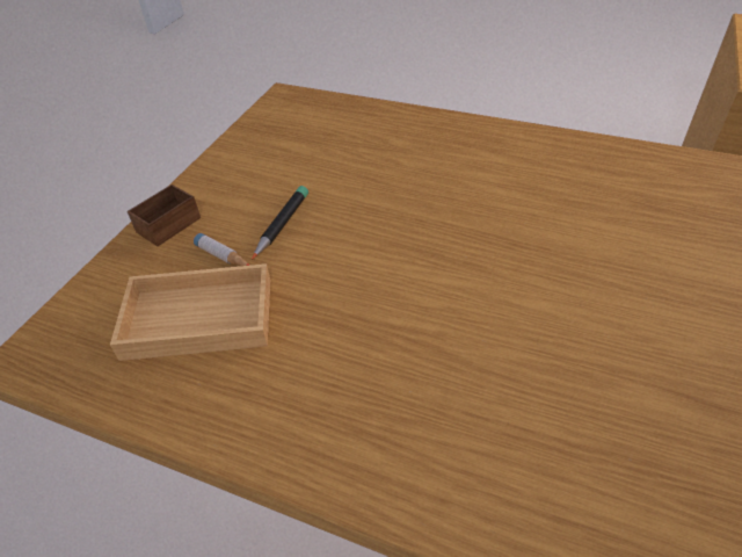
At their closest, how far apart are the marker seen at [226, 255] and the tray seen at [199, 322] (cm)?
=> 1.3
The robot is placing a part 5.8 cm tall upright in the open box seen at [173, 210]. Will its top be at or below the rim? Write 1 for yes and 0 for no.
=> 0
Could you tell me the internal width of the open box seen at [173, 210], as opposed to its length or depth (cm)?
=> 4.1
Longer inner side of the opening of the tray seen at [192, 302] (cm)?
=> 14.3
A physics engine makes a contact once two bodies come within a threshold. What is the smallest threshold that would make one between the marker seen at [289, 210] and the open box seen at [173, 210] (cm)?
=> 10.1
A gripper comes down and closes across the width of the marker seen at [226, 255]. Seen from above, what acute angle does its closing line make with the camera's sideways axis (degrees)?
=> 51
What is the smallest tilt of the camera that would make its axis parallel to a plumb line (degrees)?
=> 45
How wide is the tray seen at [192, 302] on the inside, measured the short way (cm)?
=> 8.6
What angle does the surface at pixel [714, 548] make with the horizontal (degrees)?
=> 0
